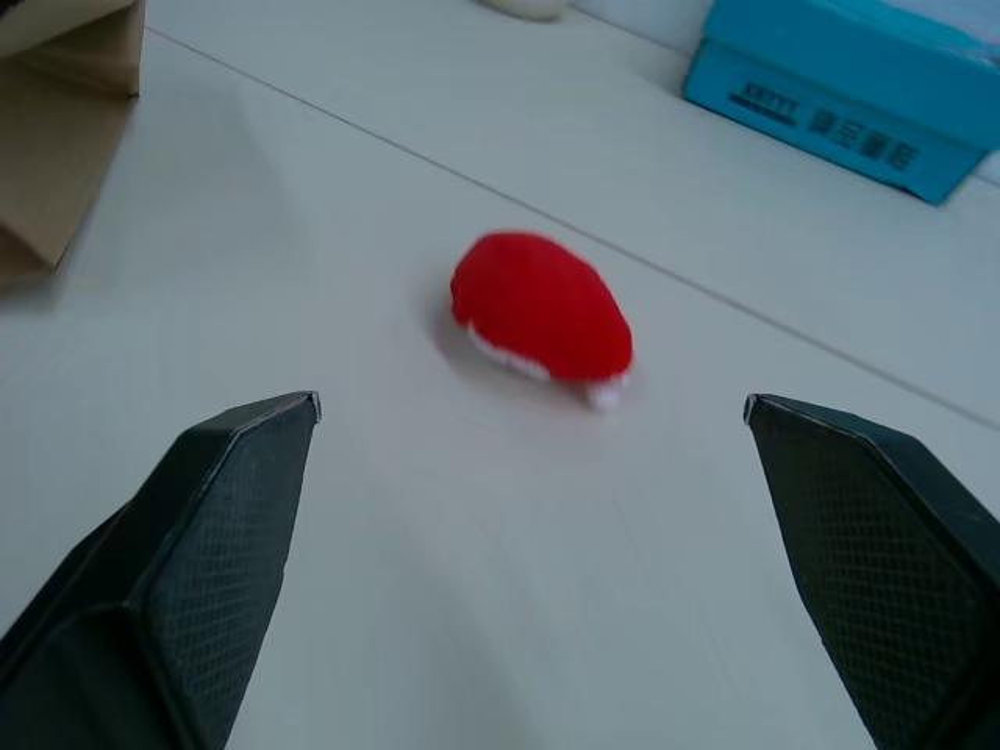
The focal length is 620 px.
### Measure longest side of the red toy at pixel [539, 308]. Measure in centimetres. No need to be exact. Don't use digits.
Seven centimetres

